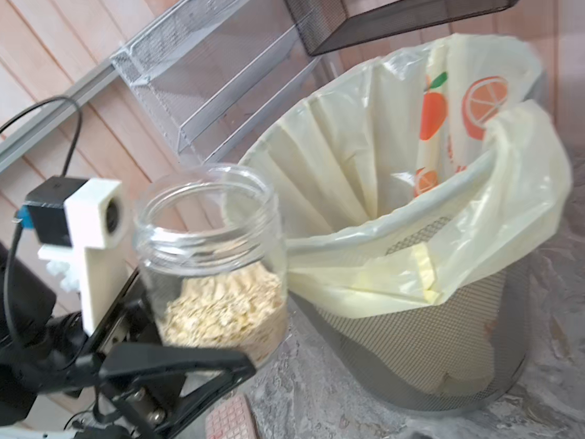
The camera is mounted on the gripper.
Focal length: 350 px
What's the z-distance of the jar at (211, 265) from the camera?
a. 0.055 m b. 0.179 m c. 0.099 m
b.

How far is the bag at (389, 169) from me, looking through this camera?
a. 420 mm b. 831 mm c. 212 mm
a.

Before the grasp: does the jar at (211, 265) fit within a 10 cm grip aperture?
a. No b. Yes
b.

